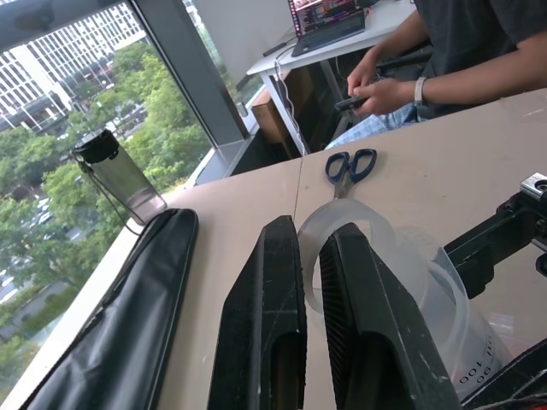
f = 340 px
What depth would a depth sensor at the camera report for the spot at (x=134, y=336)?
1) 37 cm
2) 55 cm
1) 37 cm
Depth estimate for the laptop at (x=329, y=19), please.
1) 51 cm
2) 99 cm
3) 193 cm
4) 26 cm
2) 99 cm
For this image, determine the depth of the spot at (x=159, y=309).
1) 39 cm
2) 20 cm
1) 39 cm
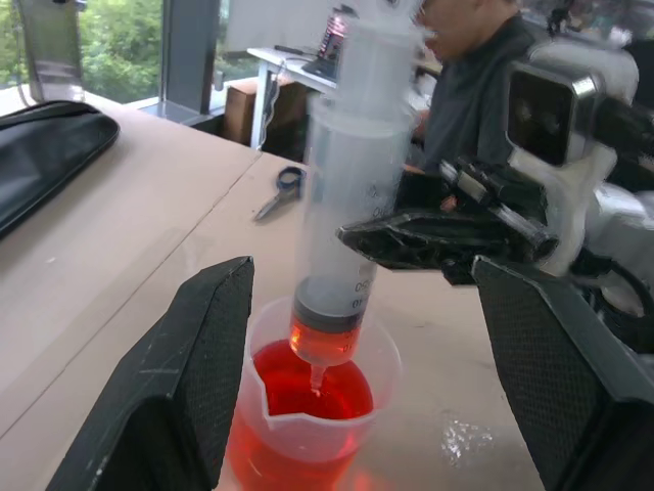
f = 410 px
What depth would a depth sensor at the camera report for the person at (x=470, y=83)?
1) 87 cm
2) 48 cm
1) 87 cm
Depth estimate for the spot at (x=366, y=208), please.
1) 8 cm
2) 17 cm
2) 17 cm
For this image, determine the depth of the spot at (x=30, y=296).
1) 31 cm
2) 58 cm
1) 31 cm
